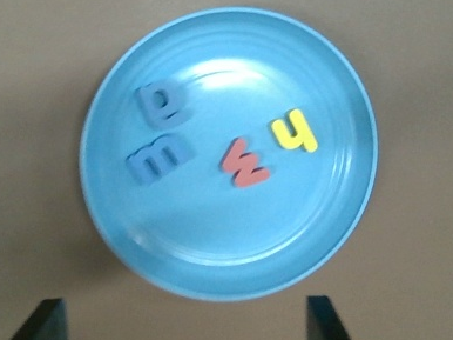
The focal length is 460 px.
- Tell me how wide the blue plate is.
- 19.7cm.
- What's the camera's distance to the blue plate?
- 32.1cm.
